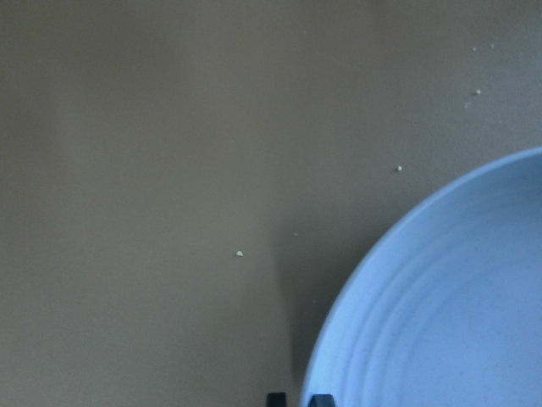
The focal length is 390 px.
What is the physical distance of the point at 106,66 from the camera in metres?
0.17

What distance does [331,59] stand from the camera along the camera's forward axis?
175 mm

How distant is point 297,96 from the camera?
0.570 ft

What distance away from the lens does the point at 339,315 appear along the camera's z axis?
16.6cm

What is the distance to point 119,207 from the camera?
0.560ft

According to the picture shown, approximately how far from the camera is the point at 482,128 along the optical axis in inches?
6.92

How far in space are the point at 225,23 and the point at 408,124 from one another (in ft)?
0.30

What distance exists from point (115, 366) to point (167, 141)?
100 millimetres

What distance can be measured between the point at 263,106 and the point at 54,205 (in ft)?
0.33

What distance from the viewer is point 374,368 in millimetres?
168

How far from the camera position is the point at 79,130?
0.17 m

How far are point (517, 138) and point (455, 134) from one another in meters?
0.03

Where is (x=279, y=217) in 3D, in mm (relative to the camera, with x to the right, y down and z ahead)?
(4, 5, 172)

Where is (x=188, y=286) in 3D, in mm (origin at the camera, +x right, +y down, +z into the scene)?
(-36, 35, 171)

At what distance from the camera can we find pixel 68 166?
170 millimetres

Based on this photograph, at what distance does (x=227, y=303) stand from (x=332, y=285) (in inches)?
1.83

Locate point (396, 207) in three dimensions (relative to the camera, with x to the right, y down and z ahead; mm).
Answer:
(55, 1, 174)

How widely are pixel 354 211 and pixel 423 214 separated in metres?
0.03
